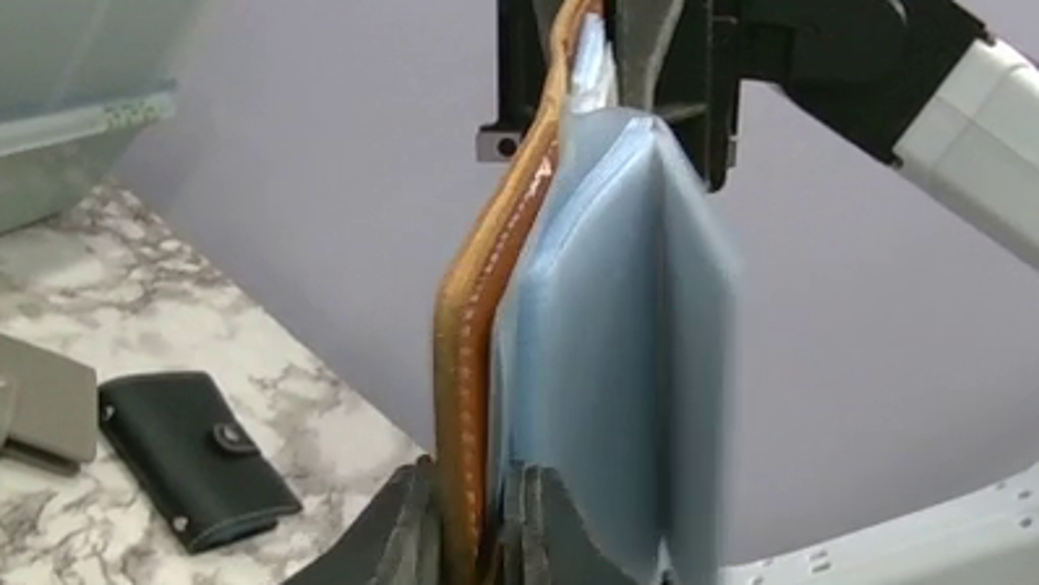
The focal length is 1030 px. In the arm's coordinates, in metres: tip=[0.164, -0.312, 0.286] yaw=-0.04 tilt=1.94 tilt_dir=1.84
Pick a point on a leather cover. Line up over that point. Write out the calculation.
Leather cover: pixel (170, 426)
Going straight down, the gripper lands at: (479, 489)
Error right in the picture ~ -0.038 m
Error up in the picture ~ 0.359 m
Picture right, in the arm's axes = (cos(yaw), sin(yaw)) = (cos(-0.04), sin(-0.04)) = (0.999, -0.040)
Picture up, in the arm's axes = (-sin(yaw), cos(yaw)) = (0.040, 0.999)
Move = error right * picture right + error up * picture up = -0.038 * (0.999, -0.040) + 0.359 * (0.040, 0.999) = (-0.024, 0.360) m
Goal = tip + move = (0.164, -0.312) + (-0.024, 0.360) = (0.140, 0.048) m
Distance to move = sqrt((-0.024)**2 + 0.360**2) = 0.361 m
Lined up to begin with (within 0.02 m)? 0.361 >= 0.02, so no
